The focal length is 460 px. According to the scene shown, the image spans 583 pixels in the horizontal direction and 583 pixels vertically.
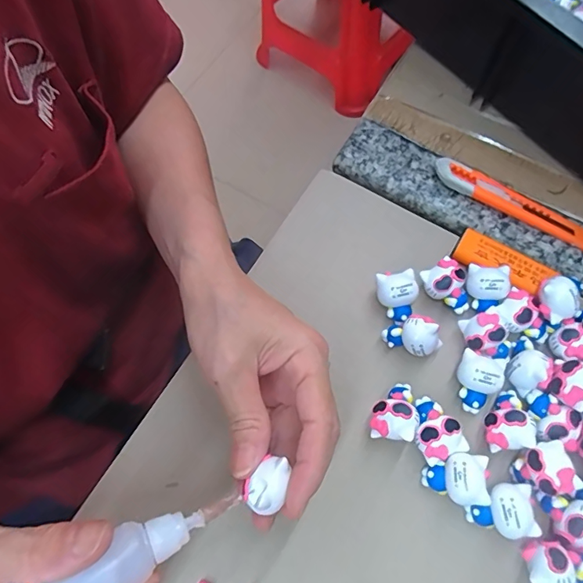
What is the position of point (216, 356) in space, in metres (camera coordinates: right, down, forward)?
(-0.037, 0.032, 0.232)

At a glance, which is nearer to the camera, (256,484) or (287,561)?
(256,484)

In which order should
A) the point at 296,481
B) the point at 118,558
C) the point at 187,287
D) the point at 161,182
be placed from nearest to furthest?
the point at 118,558
the point at 296,481
the point at 187,287
the point at 161,182

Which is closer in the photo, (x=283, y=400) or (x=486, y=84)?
(x=283, y=400)

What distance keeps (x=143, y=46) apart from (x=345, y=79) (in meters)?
0.951

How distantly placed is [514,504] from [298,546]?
0.384 ft

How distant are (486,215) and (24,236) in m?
0.284

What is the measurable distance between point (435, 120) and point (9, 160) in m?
0.279

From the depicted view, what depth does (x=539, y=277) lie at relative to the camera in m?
0.295

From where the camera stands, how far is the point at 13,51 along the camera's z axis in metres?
0.214

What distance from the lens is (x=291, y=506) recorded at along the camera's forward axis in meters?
0.217

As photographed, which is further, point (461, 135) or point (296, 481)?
point (461, 135)

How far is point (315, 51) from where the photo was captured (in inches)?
45.09

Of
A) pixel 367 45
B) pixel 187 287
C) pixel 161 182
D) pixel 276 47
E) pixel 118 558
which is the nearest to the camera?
pixel 118 558

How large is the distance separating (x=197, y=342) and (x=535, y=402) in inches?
7.71

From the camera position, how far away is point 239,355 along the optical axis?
0.231 metres

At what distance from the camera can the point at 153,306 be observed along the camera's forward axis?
41.2 centimetres

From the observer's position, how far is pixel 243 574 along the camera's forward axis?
0.252 m

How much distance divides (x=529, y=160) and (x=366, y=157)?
118 millimetres

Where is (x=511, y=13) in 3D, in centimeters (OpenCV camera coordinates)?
(12.8, -16.2, 25.9)

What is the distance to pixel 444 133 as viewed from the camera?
33.9cm

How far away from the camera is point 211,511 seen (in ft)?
0.691

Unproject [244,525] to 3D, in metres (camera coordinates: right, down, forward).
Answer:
(-0.026, 0.130, 0.262)
